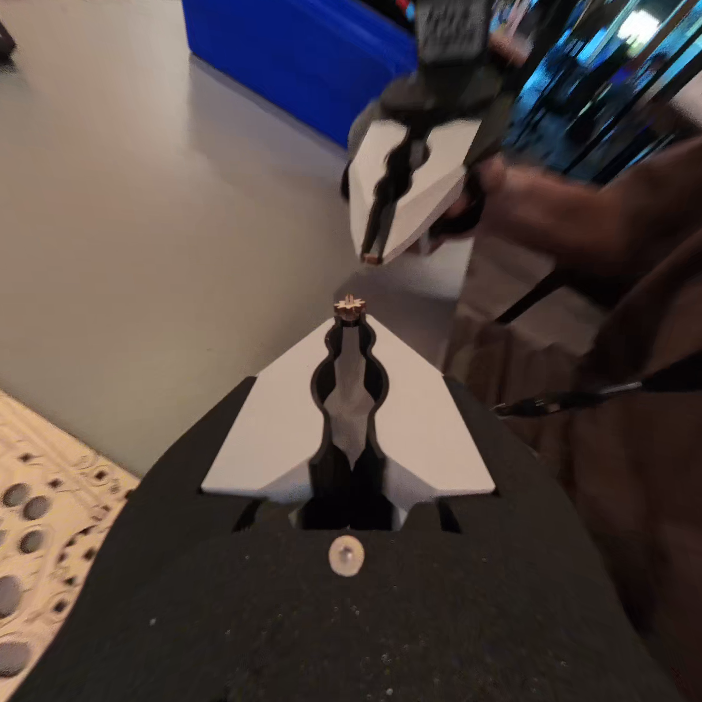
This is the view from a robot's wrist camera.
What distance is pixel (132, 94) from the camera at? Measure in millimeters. 305 mm
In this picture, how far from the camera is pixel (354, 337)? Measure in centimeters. 24.3 cm
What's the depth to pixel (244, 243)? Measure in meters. 0.253 m
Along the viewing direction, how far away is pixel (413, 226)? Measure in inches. 5.7 in
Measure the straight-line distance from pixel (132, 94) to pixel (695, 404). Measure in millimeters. 551 mm
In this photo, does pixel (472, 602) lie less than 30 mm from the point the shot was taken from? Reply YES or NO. NO
